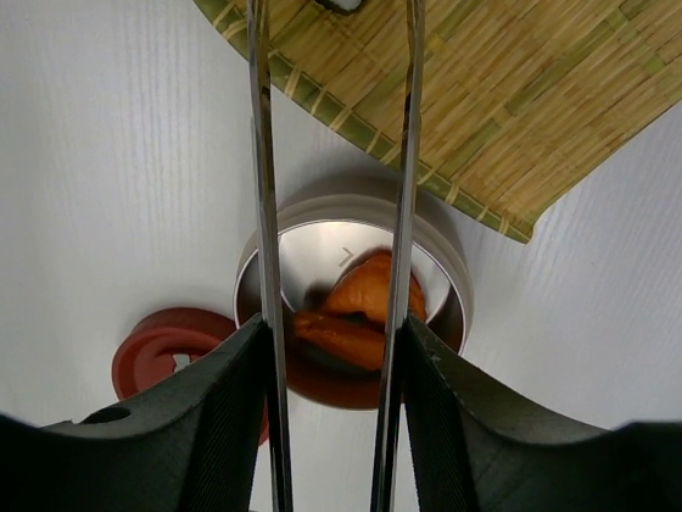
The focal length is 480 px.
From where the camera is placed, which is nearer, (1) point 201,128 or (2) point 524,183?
(2) point 524,183

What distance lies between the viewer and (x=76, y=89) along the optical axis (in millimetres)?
249

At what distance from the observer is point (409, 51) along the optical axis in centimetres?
20.2

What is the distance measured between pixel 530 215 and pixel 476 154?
37 mm

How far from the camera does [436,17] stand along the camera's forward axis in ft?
0.650

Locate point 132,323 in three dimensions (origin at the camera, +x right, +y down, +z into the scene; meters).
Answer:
(-0.140, 0.045, 0.320)

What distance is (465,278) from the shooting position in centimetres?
21.3

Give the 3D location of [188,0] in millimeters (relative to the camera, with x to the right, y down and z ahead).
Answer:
(-71, -119, 219)

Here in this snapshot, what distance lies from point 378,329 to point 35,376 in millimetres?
279

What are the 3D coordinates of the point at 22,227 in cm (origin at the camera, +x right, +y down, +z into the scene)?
(-19.9, -1.8, 29.8)

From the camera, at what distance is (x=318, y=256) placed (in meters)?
0.266

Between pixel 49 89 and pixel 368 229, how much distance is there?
0.185m

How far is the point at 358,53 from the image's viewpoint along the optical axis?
0.203m

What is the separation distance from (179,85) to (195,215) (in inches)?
2.79

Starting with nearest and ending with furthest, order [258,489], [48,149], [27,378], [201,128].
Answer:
1. [258,489]
2. [201,128]
3. [48,149]
4. [27,378]

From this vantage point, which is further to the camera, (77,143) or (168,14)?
(77,143)

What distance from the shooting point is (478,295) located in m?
0.266

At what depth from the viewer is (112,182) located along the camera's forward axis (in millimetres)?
271

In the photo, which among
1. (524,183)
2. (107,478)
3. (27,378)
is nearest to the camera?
(107,478)

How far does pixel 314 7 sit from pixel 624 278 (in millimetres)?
203

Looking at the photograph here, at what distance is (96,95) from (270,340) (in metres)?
0.200

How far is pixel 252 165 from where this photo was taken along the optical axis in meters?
0.252
